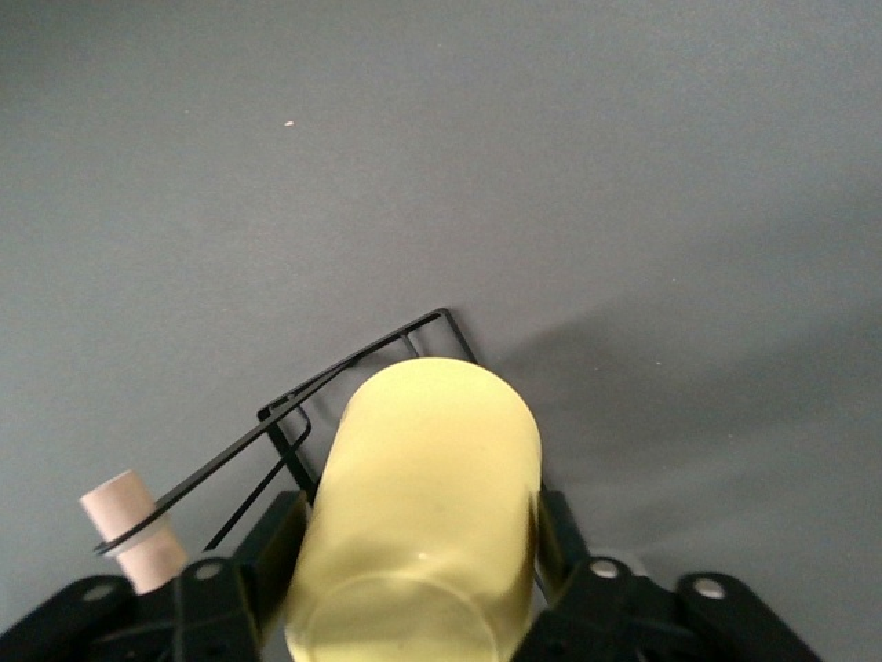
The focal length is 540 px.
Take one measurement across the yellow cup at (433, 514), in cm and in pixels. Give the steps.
Physical size ≈ 6.1 cm
Edge pixels: (314, 505), (536, 522)
Size in pixels = √((536 - 314)² + (522 - 505)²) = 223 px
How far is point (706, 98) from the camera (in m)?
0.251
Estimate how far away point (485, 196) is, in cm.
27.6
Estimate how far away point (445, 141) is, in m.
0.274
